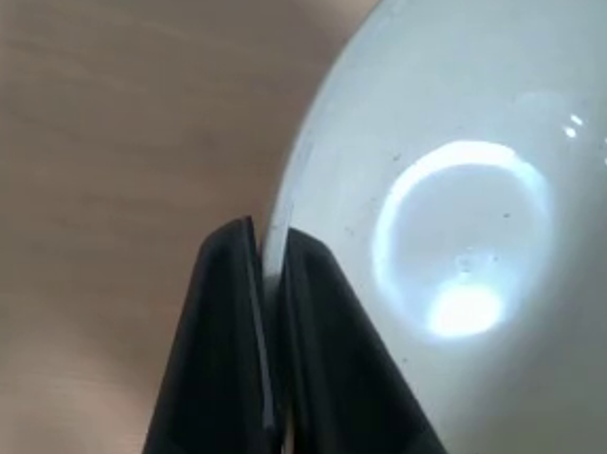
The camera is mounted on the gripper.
Input: State how much farther from the camera the spot at [466, 252] is than the spot at [5, 391]. (in cm)
Output: 4.0 centimeters
Input: depth from camera for the spot at [106, 148]
(in cm)
Output: 17.1 centimeters
Input: How far back from the lens is the spot at [434, 398] in cm?
Output: 17.2 centimeters
Input: How much distance separates the camera from the spot at [13, 193] in cm?
Output: 15.4 centimeters
Input: At what distance from the camera does the spot at [421, 169] appear in cm?
Output: 16.8 centimeters
Input: what is distance of the spot at [512, 163] to the camera
(in cm)
Output: 17.4 centimeters
Input: Tell me how far it is between the spot at [13, 193] and the spot at [421, 169]. (in cm)
Output: 9.6 centimeters
